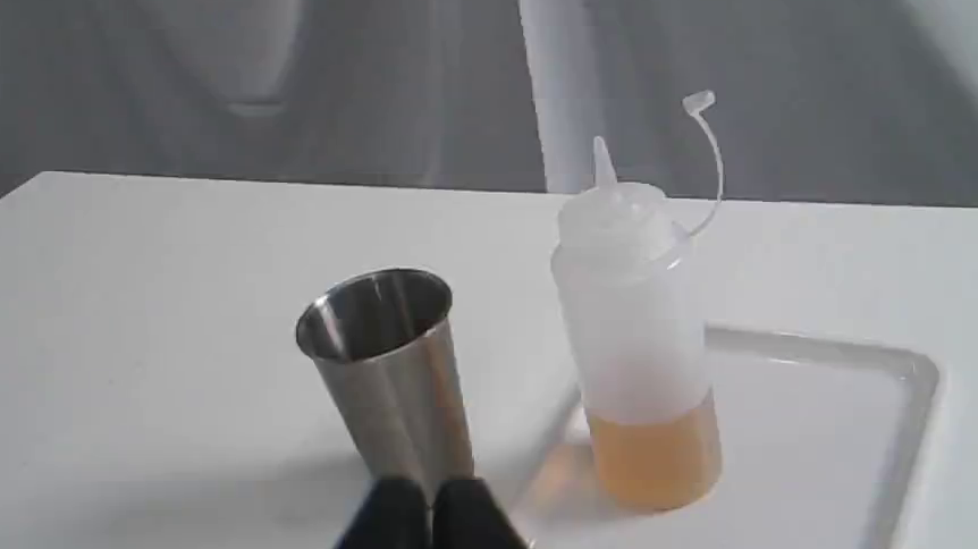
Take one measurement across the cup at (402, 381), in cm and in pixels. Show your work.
Real span: about 7.2 cm
Edge pixels: (342, 416), (454, 352)
Apparent span = sqrt((454 - 342)^2 + (416 - 352)^2) = 129 px
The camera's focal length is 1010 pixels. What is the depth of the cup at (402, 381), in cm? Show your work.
Depth = focal length * real span / apparent span = 1010 * 7.2 / 129 = 56.4 cm
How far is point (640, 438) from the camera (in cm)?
52.2
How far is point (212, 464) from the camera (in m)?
0.692
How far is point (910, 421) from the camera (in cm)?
59.3
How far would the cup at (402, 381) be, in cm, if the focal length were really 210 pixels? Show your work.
Depth = focal length * real span / apparent span = 210 * 7.2 / 129 = 11.7 cm
